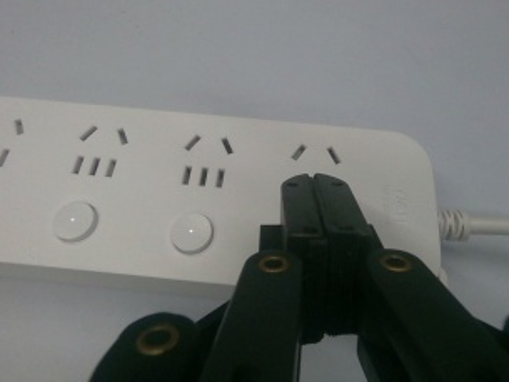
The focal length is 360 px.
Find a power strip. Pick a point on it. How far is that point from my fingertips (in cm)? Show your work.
Where the fingertips would meet: at (300, 202), depth ≈ 11.2 cm
Power strip: at (94, 192), depth ≈ 13.2 cm
Ahead = object depth − fingertip depth = 13.2 − 11.2 = 2.0 cm
Right of the fingertips ≈ -7.4 cm
Down from the fingertips ≈ -0.2 cm
Distance = √(ahead² + right² + down²) = √(2.0² + (-7.4)² + (-0.2)²) = 7.7 cm
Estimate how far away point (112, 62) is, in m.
0.200
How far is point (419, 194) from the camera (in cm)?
13.5
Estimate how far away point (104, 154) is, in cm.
13.9
